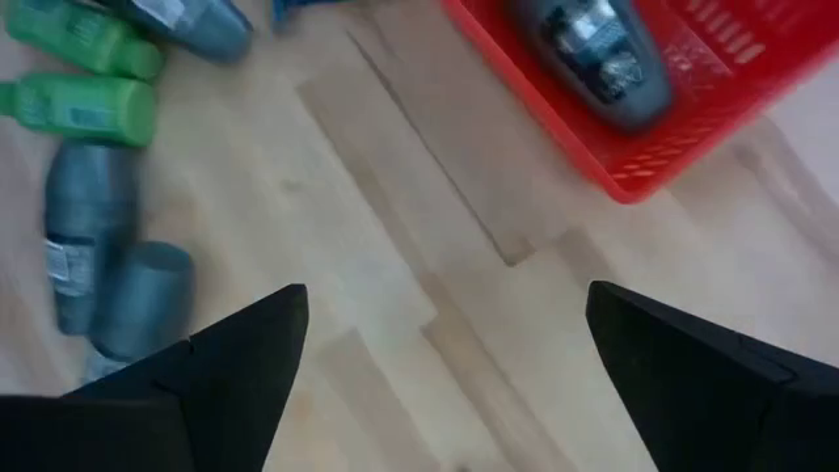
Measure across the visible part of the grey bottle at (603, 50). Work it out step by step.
Real size ≈ 4.1 cm
Endpoints: (561, 75), (645, 27)
Size in pixels = √((645 - 561)² + (75 - 27)²) = 97 px
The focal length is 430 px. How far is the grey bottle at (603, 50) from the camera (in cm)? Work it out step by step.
Depth = focal length · real size / size in pixels = 430 · 4.1 / 97 = 18.2 cm
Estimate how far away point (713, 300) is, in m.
0.206
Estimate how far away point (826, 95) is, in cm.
20.3
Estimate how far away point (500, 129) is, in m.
0.228
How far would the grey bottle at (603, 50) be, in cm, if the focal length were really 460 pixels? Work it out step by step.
Depth = focal length · real size / size in pixels = 460 · 4.1 / 97 = 19.4 cm
